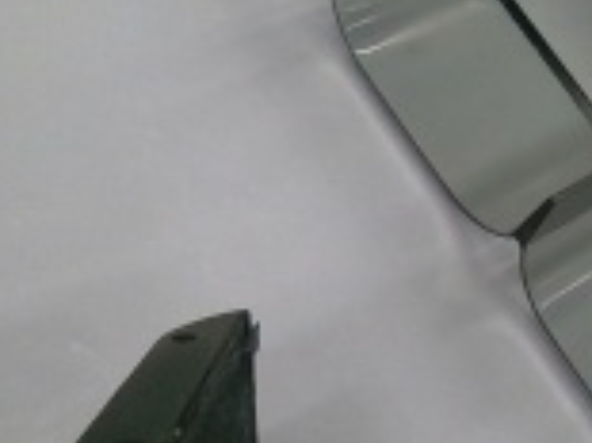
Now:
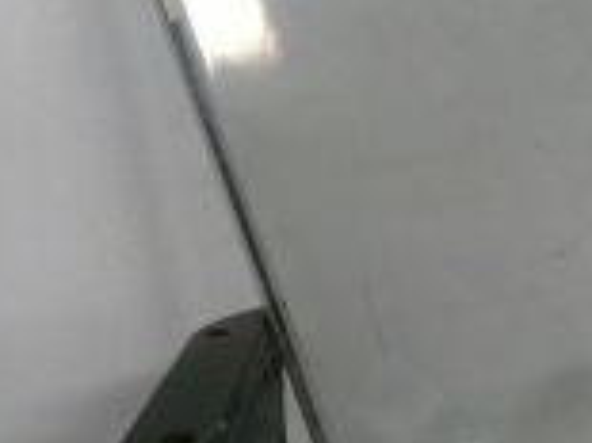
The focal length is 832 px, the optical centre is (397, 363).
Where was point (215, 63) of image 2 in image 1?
out of view
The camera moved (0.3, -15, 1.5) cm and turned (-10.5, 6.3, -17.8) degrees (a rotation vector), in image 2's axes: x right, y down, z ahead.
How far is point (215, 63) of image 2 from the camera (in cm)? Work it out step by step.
In image 1: out of view, so can't triangulate
Depth by eye ≈ 12.4 cm
